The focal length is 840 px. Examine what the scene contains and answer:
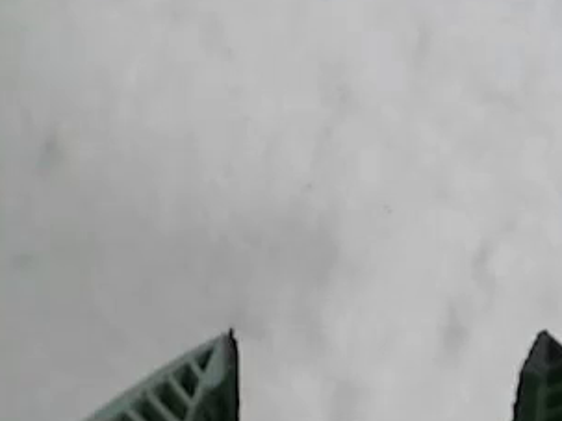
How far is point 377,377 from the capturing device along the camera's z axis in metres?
0.171

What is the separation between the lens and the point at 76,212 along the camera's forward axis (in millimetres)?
184

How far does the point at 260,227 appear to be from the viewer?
0.590ft

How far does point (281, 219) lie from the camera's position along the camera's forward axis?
0.590 feet

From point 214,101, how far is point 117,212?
33mm

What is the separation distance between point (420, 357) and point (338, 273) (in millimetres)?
24

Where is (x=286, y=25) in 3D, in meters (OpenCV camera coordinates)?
(0.001, -0.042, 0.189)

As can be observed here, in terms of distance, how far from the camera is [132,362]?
6.95 inches

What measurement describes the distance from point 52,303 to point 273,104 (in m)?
0.064

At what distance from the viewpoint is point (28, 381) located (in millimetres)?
178

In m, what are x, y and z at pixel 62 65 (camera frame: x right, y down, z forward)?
(-0.050, -0.033, 0.192)

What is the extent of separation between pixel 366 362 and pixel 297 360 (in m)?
0.014

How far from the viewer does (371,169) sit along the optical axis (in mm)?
180

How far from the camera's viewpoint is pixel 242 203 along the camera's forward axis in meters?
0.181

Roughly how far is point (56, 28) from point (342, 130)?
0.071m

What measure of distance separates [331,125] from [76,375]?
0.076m

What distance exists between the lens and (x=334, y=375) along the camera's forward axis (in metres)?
0.172

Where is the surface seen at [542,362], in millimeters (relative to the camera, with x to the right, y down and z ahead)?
(37, 22, 120)
